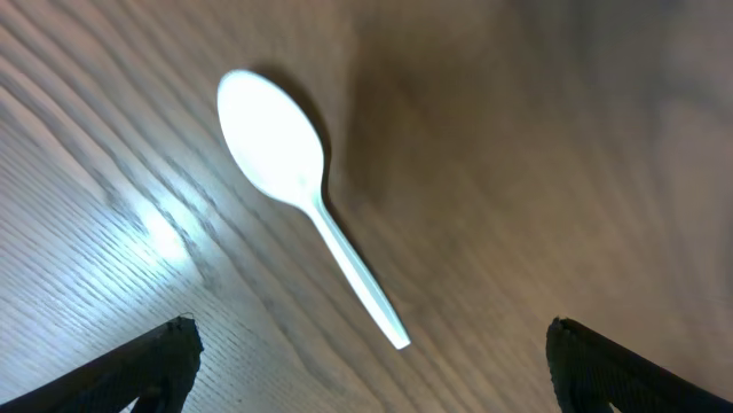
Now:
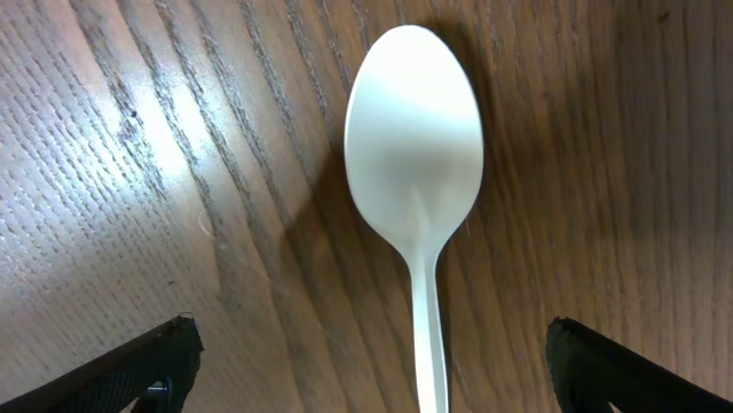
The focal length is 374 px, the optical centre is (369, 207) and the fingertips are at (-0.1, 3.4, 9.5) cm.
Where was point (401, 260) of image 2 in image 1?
[303, 213]
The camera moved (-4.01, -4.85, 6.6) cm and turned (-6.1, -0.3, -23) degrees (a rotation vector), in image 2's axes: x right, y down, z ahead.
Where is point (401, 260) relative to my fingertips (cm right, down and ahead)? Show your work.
Match in image 1: (303, 213)
Lens distortion: small
With the camera's turn undone = (303, 213) rotated by (6.1, 0.3, 23) degrees = (315, 148)
Disparity in y = 148 - 260 = -112 px
Pixels from centre = 148 - 207 = -59 px
Depth = (focal length * move down - pixels from centre * move ahead) / disparity = (374 * (-4.85) - (-59) * 6.6) / (-112) = (-1813.9 - (-389.4)) / (-112) = -1424.5 / (-112) = 12.7 cm
Right of the camera = (x - centre x) * depth / focal length = (401 - 369) * 12.7 / 374 = 1.1 cm
Down from the camera = (y - centre y) * depth / focal length = (260 - 207) * 12.7 / 374 = 1.8 cm
Offset = (right, down, depth) - fingertips = (1.1, 1.8, 12.7) - (-0.1, 3.4, 9.5) = (1.2, -1.6, 3.2) cm
Would closing now pinch that exact spot? no
